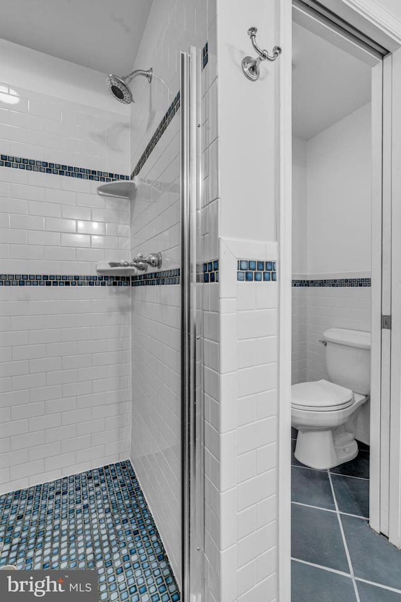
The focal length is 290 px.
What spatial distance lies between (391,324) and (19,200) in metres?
1.95

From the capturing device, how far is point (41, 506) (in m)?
1.47

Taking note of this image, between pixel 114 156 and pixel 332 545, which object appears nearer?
pixel 332 545

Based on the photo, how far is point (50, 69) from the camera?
1.67 m

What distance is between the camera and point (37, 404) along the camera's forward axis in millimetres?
1659

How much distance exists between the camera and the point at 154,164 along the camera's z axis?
1.36 metres

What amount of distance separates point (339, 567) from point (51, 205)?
2.17 meters

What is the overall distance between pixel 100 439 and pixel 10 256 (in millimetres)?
1199

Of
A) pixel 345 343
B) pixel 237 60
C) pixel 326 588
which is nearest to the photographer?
pixel 237 60

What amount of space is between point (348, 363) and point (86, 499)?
1.73 metres

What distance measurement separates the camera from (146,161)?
151 cm

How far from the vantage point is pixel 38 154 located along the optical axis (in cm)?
165

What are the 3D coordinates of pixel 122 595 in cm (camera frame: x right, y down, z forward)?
(-27, 103, 102)

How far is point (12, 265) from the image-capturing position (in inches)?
63.3

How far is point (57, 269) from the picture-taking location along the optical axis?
1.71 meters

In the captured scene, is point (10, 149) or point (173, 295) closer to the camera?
point (173, 295)

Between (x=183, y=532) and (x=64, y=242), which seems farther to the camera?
(x=64, y=242)

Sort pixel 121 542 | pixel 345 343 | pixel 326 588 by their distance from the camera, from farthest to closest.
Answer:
pixel 345 343 > pixel 121 542 > pixel 326 588

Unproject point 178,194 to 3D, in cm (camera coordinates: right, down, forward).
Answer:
(-8, -38, 106)

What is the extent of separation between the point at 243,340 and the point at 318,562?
103 centimetres

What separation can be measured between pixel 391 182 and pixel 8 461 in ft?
7.63

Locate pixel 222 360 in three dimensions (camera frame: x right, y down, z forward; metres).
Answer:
(0.06, 0.15, 0.77)

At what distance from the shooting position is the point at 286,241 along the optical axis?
872mm
